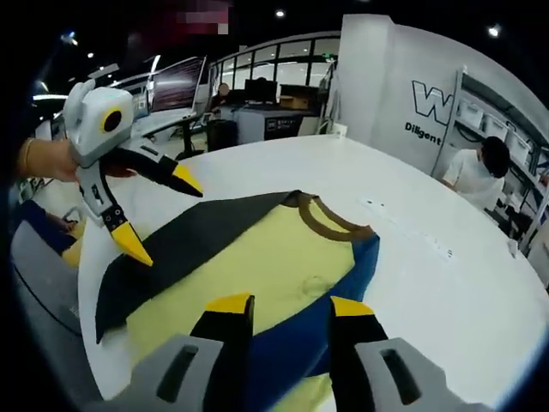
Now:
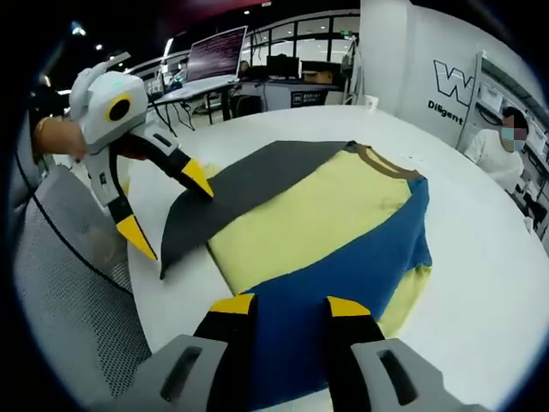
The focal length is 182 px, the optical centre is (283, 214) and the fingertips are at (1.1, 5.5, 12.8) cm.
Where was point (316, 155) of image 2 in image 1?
[244, 217]
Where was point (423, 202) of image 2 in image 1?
[367, 273]
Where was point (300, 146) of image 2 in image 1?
[229, 206]
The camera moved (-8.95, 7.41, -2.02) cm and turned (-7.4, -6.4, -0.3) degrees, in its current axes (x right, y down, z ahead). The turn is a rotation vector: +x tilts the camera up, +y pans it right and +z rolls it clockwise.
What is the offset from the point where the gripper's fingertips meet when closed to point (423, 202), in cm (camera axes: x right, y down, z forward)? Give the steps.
Match in image 1: (367, 273)
Lens distortion: too large to triangulate
Depth ~ 21.4 cm
Right of the camera ~ 21.0 cm
Down from the camera ~ -1.9 cm
Offset = (right, down, depth) - fingertips = (21.0, -1.9, 21.4) - (1.1, 5.5, 12.8) = (19.9, -7.4, 8.6) cm
Between the fingers? no
